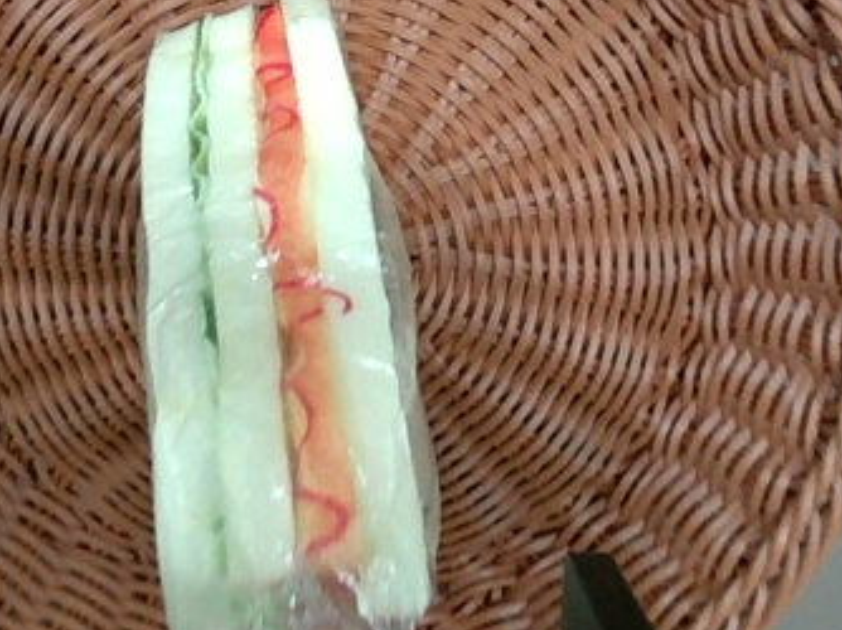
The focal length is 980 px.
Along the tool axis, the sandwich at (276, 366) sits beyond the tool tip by 28 millimetres.
